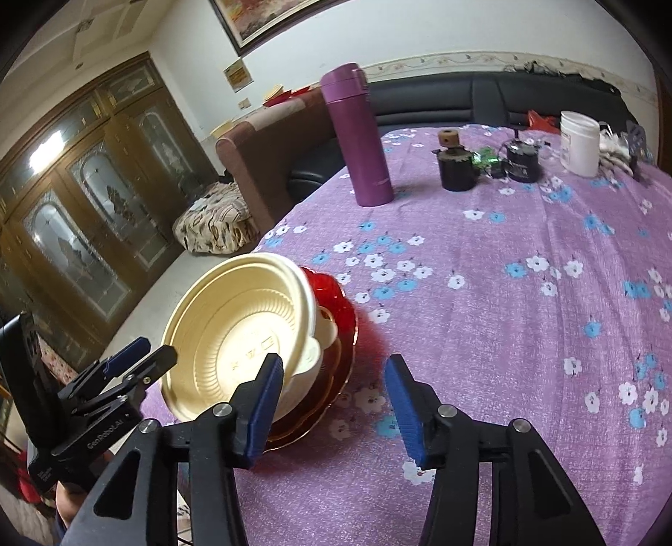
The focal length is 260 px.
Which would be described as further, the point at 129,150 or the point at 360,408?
the point at 129,150

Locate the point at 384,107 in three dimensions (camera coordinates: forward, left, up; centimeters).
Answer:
(135.5, -29.5, 101.7)

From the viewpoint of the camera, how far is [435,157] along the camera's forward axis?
1.579ft

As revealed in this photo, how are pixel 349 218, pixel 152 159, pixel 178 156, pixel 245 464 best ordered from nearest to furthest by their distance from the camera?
pixel 245 464 < pixel 349 218 < pixel 152 159 < pixel 178 156

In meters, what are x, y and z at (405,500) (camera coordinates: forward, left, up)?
(0.129, -0.051, -0.161)

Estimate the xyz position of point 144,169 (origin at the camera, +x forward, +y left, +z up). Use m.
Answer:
(2.266, 2.196, 1.254)

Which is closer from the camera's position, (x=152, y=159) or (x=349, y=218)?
(x=349, y=218)

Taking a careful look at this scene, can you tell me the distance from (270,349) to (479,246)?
255mm

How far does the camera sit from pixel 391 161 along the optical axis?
0.518 metres

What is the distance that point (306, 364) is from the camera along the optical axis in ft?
0.474

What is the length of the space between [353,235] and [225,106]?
281.3 centimetres

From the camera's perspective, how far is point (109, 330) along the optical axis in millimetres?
2092

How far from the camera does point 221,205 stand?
157.1 centimetres

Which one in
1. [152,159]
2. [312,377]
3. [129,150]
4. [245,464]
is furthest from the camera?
[152,159]

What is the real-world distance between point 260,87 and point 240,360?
2517 millimetres

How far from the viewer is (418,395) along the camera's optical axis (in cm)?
8.4

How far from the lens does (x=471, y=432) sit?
61 millimetres

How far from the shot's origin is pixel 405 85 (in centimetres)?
123.2

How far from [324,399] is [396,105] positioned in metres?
1.621

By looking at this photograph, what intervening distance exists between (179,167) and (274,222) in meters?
2.203

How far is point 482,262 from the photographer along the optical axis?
25.9 centimetres

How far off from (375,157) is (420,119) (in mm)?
1217

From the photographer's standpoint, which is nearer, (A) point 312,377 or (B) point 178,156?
(A) point 312,377
